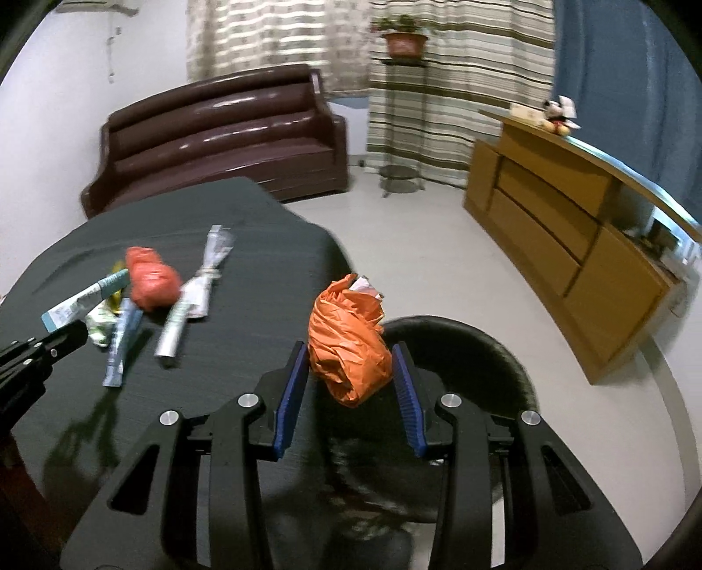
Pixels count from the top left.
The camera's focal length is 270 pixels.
far object the orange bag @ <349, 355> vs the black trash bin @ <496, 386>: The black trash bin.
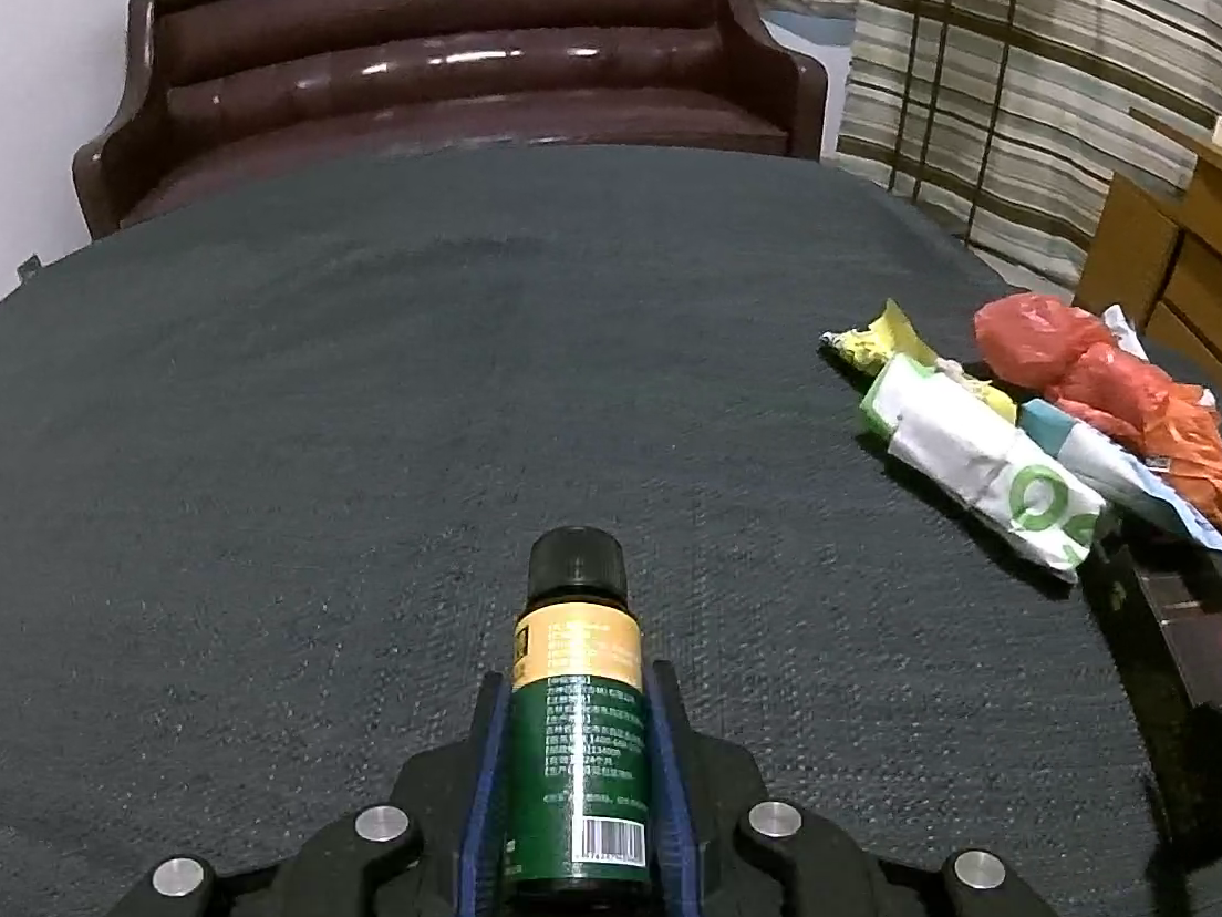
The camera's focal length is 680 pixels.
far object the small green bottle @ <580, 783> vs the red bag @ <1029, 338>: The red bag.
